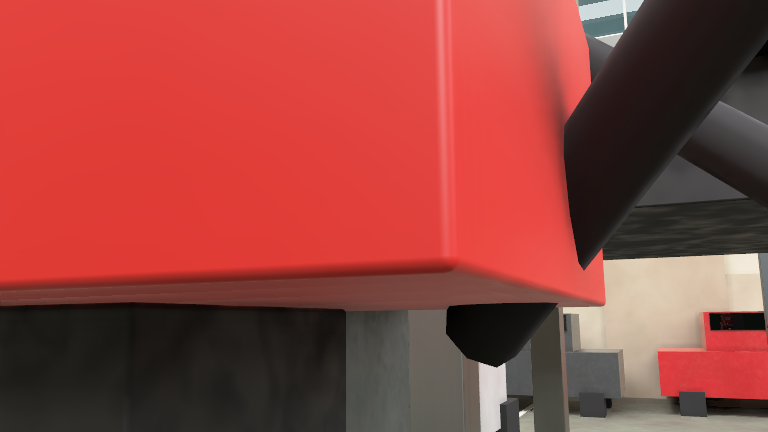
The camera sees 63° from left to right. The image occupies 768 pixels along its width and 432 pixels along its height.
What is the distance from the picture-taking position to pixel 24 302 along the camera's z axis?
0.157 meters

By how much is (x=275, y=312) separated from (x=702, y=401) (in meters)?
5.327

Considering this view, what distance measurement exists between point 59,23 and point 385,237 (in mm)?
74

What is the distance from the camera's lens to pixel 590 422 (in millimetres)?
4538

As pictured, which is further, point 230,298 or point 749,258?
point 749,258

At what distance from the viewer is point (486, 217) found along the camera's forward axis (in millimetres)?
90

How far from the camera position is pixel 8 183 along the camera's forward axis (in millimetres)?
109

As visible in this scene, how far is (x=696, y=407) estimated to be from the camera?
4.764 m

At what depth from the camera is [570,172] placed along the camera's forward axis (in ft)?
0.577

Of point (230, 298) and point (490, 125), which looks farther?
point (230, 298)

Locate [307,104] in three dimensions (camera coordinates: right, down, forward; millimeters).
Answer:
(-10, -15, 86)

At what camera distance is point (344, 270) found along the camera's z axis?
81 millimetres

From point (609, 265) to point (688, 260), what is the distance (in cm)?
65.6

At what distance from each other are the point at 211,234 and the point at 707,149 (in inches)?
12.53

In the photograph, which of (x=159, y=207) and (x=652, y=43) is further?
(x=652, y=43)

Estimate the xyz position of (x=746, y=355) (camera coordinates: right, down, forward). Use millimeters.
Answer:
(2702, 1040, 4707)

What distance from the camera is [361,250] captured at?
0.080 m

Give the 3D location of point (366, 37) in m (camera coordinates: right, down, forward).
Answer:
(-0.002, -0.024, 0.084)

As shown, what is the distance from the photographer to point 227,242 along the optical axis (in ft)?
0.290

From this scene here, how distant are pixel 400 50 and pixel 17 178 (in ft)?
0.235

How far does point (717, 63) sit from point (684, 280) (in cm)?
598.1

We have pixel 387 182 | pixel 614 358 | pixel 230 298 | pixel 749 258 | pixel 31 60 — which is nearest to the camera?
pixel 387 182

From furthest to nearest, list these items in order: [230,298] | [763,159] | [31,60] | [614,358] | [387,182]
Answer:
[614,358]
[763,159]
[230,298]
[31,60]
[387,182]
